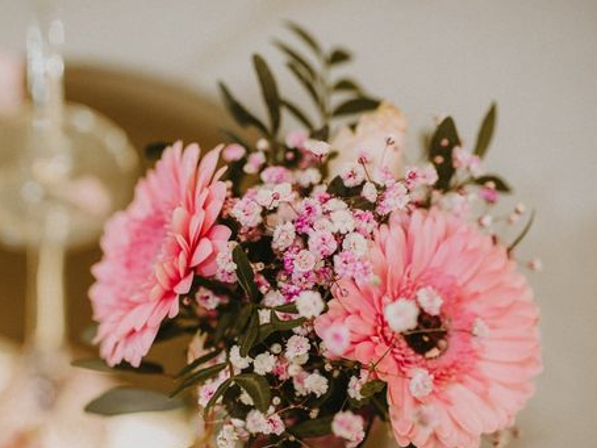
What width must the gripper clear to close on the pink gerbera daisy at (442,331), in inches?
3.3 in.
